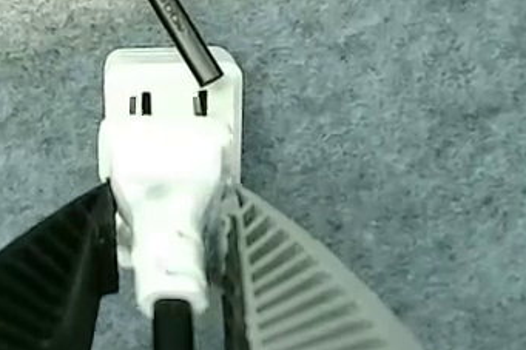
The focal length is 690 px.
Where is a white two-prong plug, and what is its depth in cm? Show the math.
Location: (170, 133)
Opposite edges: (110, 181), (238, 181)
Size in the image = 238 − 110 = 128 px
True size ≈ 2.5 cm
Distance from the camera = focal length × true size / size in the image = 690 × 2.5 / 128 = 13.5 cm
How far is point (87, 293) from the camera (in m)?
0.112
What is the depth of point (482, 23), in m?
0.170
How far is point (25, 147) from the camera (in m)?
0.171
